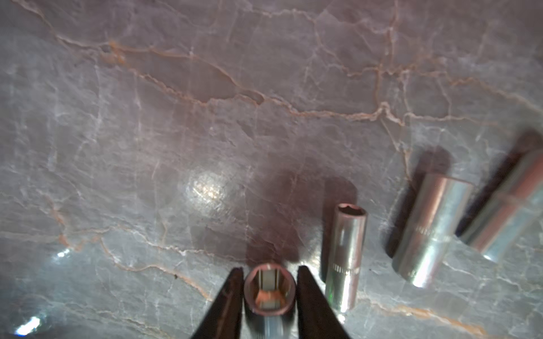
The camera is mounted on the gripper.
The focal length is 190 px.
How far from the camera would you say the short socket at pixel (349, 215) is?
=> Estimated at 8.5 centimetres.
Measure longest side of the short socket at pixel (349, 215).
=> Estimated 5.0 centimetres.
